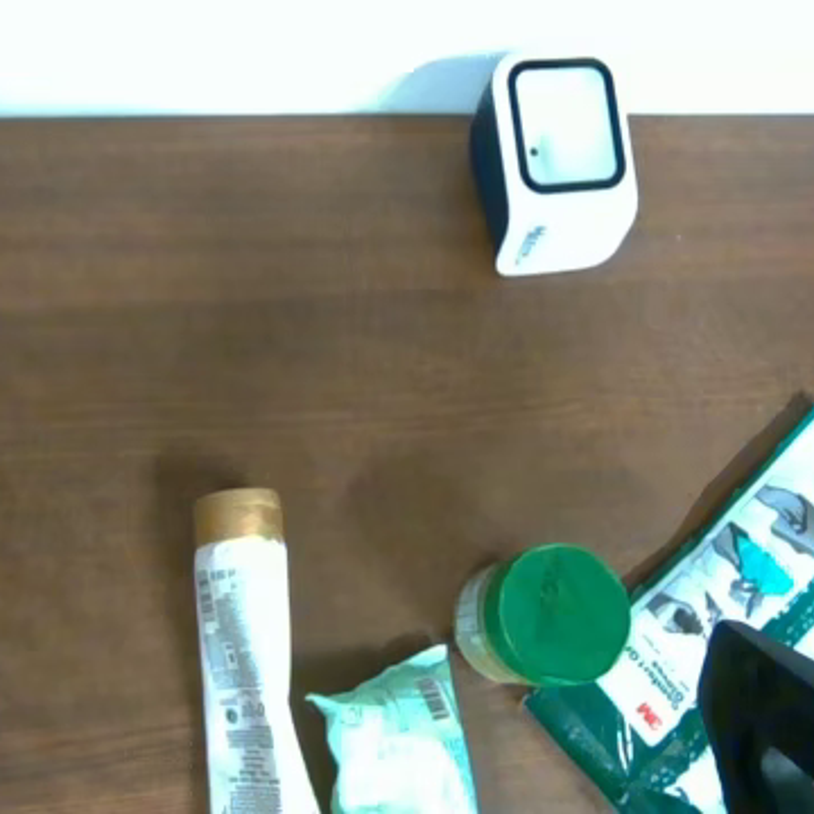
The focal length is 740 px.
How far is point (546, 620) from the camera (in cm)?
34.9
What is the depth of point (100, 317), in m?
0.46
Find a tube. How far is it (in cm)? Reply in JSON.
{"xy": [243, 607], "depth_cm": 36.8}
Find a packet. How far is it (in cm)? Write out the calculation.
Pixel: (394, 722)
Edge pixels: (332, 753), (459, 728)
Apparent size = √((459 − 332)² + (753 − 728)²) = 129 px
Physical size ≈ 6.5 cm
Distance from the camera = focal length × physical size / apparent size = 740 × 6.5 / 129 = 37.3 cm
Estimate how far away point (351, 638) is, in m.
0.41
